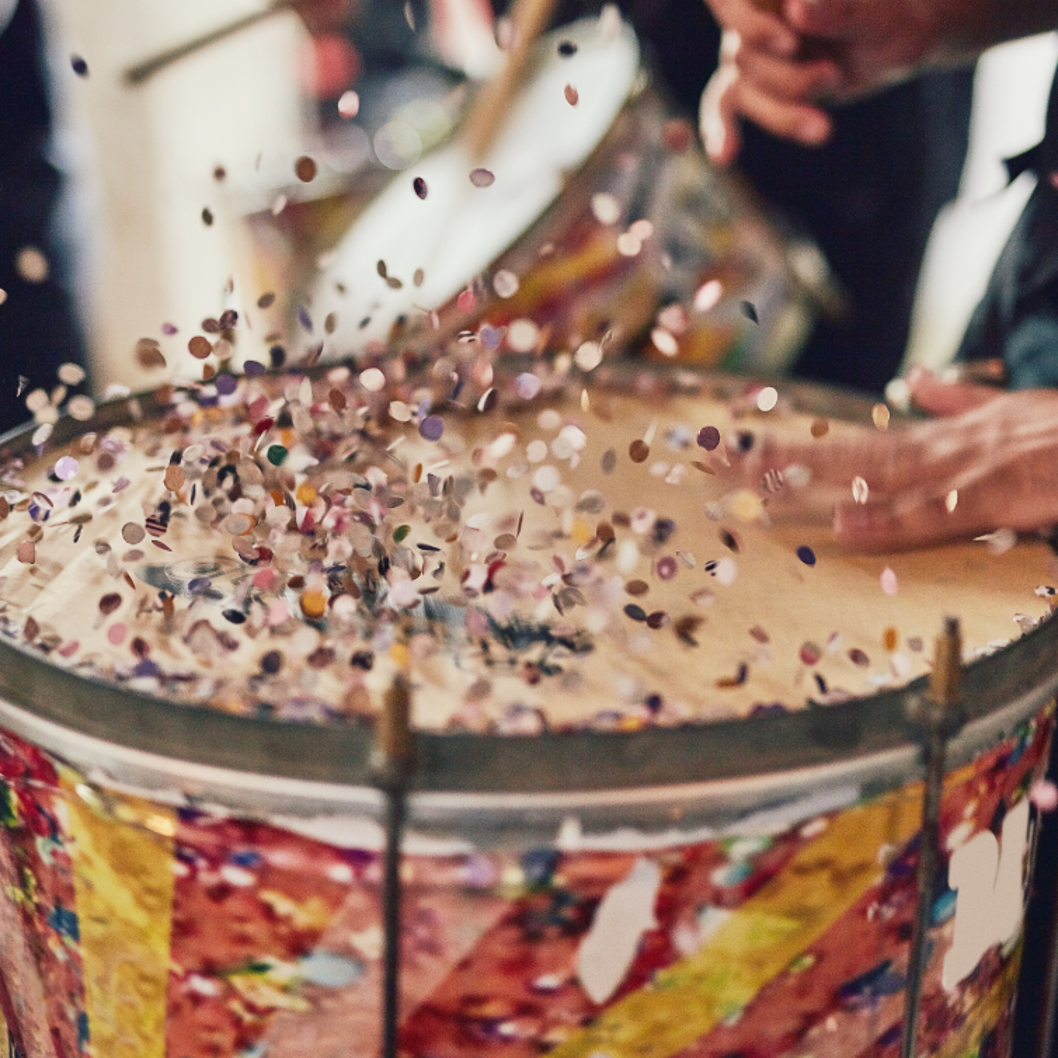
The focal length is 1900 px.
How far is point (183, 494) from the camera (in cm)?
91.8
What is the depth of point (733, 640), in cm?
85.8
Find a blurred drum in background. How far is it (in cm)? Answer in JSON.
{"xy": [549, 235], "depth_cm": 121.6}
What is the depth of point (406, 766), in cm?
75.2
